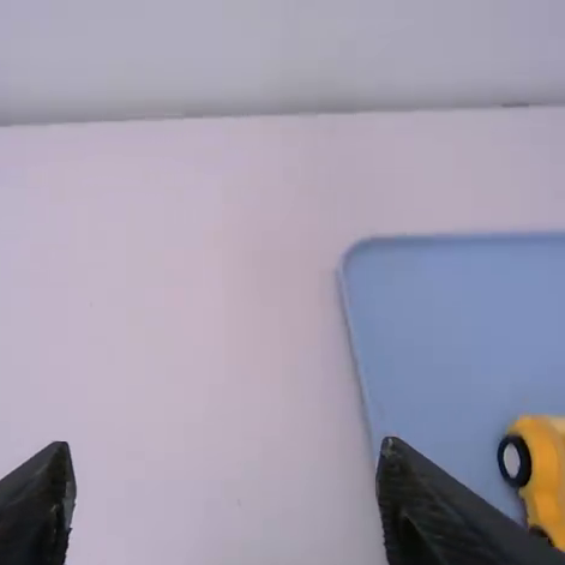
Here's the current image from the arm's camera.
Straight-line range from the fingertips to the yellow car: 23.0 cm.
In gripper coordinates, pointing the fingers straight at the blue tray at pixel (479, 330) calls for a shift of 17.4 cm right and 9.1 cm down.
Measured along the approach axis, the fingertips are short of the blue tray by 20.9 cm.
